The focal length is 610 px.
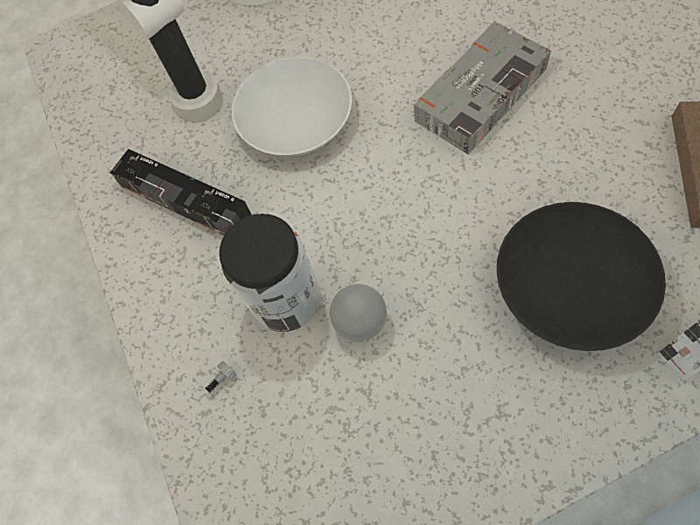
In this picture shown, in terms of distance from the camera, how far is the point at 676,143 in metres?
0.790

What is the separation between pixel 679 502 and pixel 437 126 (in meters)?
0.960

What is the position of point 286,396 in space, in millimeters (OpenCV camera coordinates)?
(-74, 157, 711)

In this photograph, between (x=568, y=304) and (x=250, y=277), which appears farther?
(x=568, y=304)

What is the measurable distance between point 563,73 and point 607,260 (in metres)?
0.292

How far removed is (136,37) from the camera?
978mm

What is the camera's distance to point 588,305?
0.712 metres

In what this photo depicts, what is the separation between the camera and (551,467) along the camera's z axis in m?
0.648

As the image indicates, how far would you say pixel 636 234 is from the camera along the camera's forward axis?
70.7cm

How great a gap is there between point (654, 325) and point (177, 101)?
2.261ft

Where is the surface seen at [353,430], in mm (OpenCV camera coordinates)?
(3, 189, 687)

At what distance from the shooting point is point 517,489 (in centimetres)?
64.3

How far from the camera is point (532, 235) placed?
0.740m

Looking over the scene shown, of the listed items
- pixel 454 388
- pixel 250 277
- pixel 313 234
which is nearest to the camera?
pixel 250 277

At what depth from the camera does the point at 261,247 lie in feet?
2.051

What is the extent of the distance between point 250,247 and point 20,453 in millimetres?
1170

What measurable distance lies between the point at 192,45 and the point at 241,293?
509 millimetres

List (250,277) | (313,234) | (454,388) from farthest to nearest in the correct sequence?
1. (313,234)
2. (454,388)
3. (250,277)

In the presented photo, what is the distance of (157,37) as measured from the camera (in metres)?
0.759

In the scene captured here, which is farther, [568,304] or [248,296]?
[568,304]

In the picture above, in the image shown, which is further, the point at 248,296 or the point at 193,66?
the point at 193,66

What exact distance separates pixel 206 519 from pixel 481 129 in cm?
57.7

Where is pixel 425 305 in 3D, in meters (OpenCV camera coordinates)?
(0.092, 0.052, 0.738)
